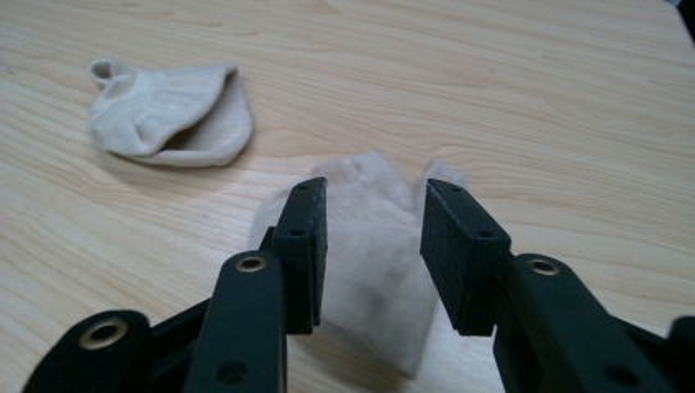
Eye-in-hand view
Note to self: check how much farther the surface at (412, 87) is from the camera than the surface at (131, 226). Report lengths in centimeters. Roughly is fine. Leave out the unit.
8

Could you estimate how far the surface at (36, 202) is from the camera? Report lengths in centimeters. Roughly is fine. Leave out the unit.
17

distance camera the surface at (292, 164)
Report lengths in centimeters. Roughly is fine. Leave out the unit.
19

